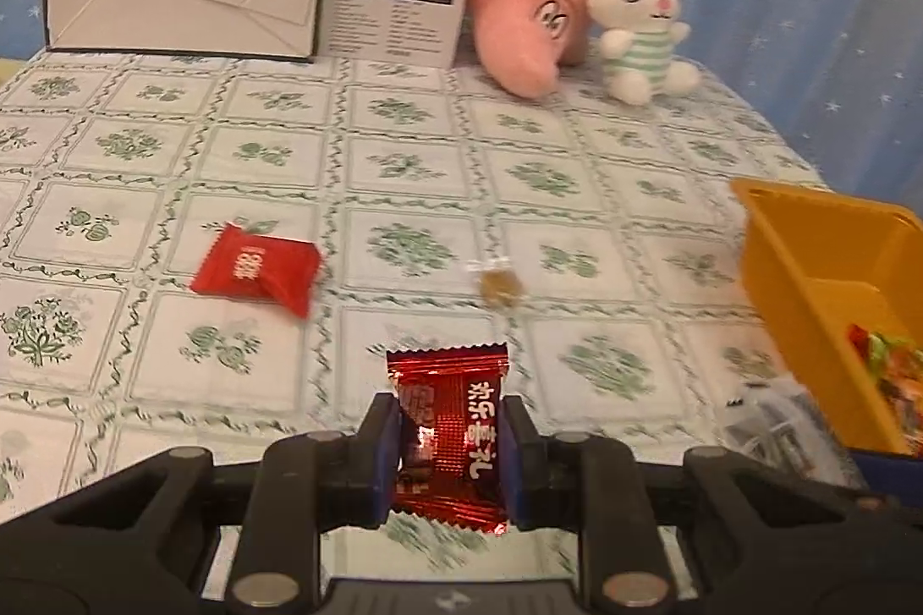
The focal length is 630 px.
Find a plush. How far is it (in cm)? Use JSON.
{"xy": [531, 0], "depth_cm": 57.0}
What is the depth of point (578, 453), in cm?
10.0
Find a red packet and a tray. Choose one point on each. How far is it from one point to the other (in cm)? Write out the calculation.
Red packet: pixel (256, 269), depth ~ 30.9 cm
Tray: pixel (891, 262), depth ~ 43.5 cm
Gap in the image plane ~ 46.4 cm
Depth gap = 43.5 - 30.9 = 12.6 cm
Total distance = sqrt(gap in the image plane**2 + depth gap**2) = sqrt(46.4**2 + 12.6**2) = 48.1 cm
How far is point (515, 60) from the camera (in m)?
0.550
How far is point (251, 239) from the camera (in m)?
0.322
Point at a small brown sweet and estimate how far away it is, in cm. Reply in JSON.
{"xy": [501, 283], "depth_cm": 35.6}
